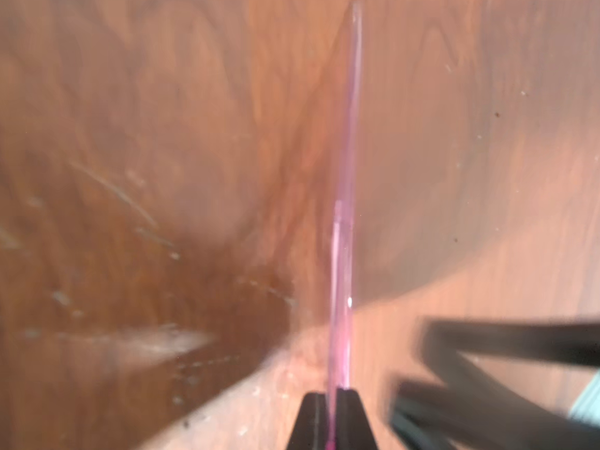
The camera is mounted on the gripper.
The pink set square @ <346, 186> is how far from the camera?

roughly 0.109 meters

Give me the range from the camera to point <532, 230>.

roughly 0.196 meters

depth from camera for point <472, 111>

roughly 0.135 meters

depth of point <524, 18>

roughly 0.138 meters

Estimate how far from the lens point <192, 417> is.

roughly 0.102 meters

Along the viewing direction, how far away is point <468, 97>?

roughly 0.131 meters

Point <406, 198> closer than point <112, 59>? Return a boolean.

false

